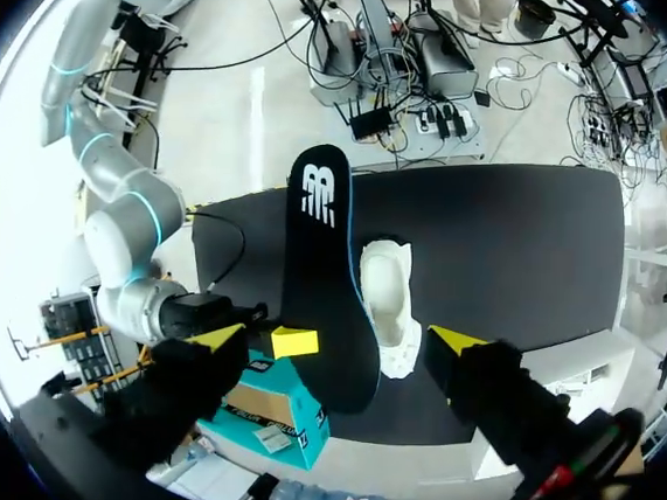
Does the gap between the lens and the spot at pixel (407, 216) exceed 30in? no
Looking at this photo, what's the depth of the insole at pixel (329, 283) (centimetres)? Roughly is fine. 20cm
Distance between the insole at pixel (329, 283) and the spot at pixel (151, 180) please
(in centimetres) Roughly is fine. 31cm
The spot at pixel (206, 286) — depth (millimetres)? 668mm
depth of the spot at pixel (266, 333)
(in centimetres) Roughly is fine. 20cm
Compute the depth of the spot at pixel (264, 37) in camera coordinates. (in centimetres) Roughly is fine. 136cm
